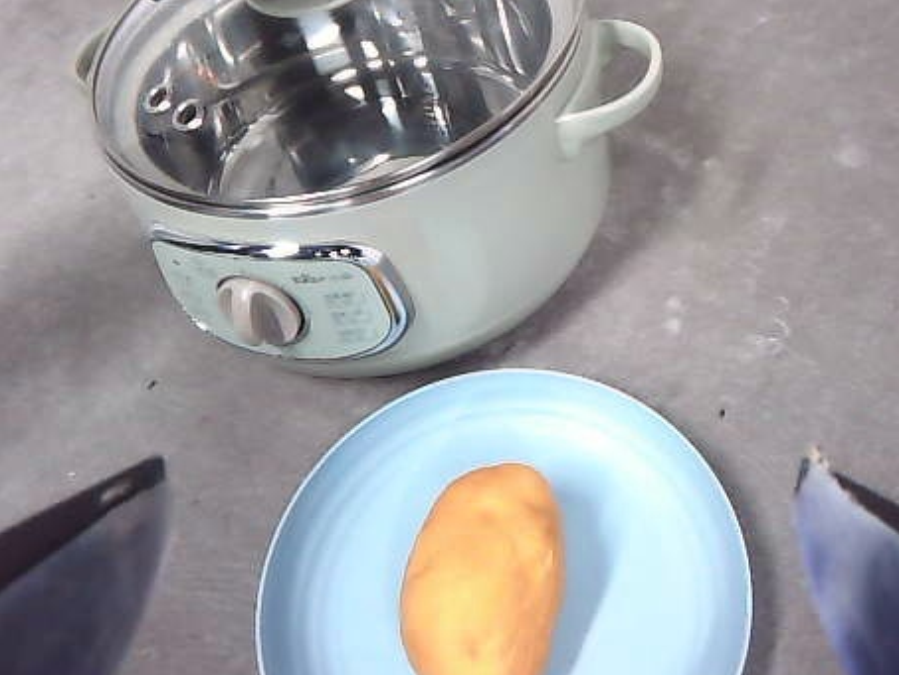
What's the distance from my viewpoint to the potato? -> About 326 mm.
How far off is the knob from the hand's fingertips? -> My estimate: 273 mm.
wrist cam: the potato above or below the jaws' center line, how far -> You need 141 mm down.
